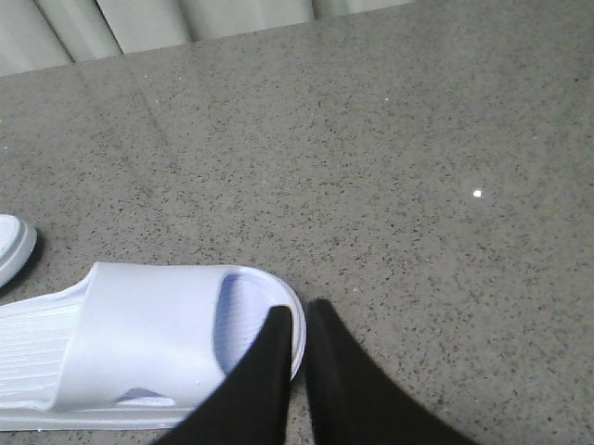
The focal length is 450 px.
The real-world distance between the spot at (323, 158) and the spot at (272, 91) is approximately 13cm.
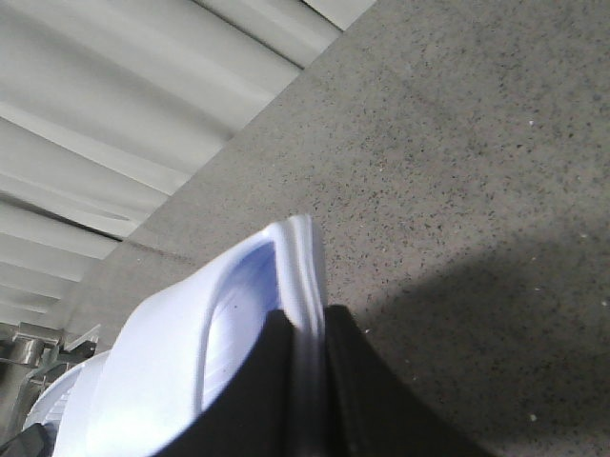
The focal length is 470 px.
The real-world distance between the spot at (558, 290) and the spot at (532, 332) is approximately 3cm.
